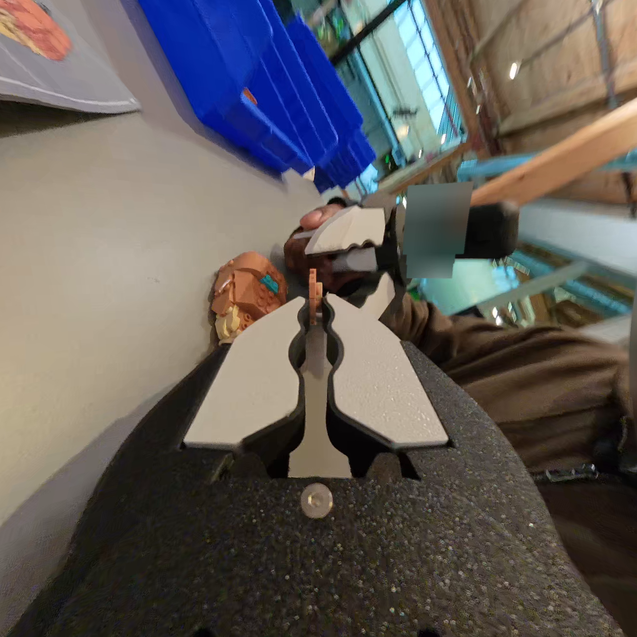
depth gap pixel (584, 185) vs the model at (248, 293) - 317.5 centimeters
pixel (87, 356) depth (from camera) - 10.5 centimeters
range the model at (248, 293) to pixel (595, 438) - 32.9 centimeters
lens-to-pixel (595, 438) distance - 24.2 centimeters
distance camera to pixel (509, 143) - 457.2 centimeters
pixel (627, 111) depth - 135.0 centimeters
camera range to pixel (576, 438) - 24.6 centimeters
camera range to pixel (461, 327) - 43.4 centimeters
